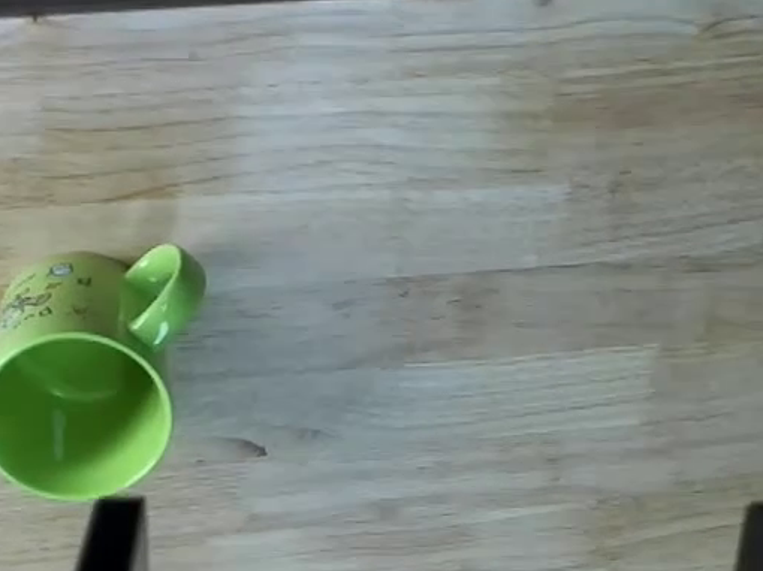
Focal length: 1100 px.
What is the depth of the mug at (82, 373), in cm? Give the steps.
Real size ~ 11.8 cm
Endpoints: (54, 496), (110, 259)
Size in pixels = sqrt((110 - 54)**2 + (496 - 259)**2) = 244 px
Depth = focal length * real size / size in pixels = 1100 * 11.8 / 244 = 53.2 cm
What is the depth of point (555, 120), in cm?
53.3
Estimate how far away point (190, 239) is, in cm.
54.5
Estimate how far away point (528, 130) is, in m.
0.534
